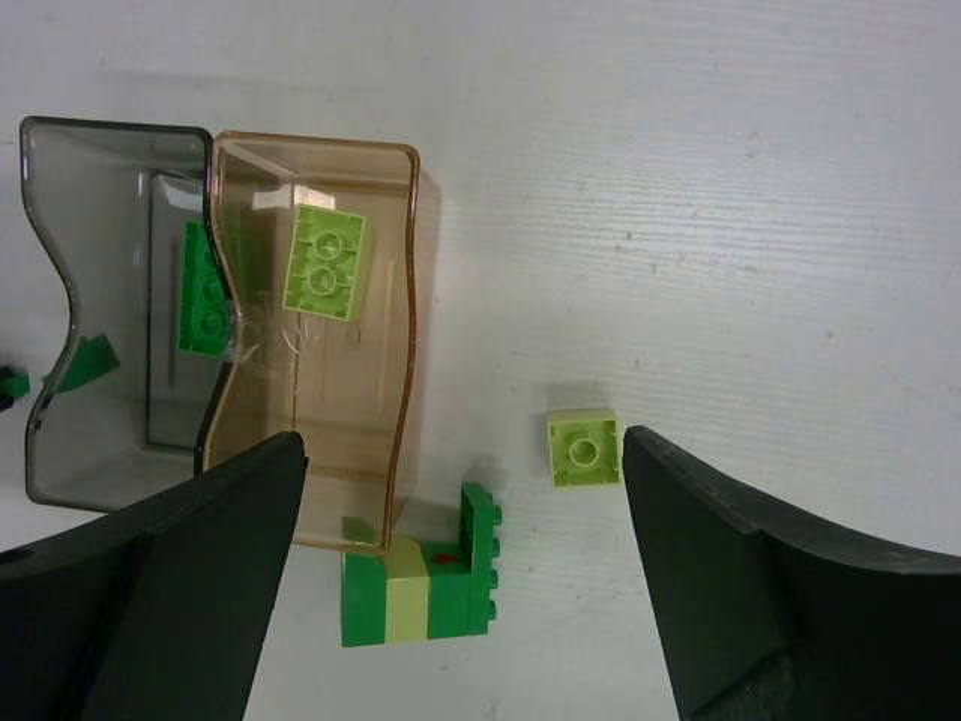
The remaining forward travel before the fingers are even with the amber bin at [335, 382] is 10.3 cm.
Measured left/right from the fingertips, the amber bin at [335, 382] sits 6.8 cm left.
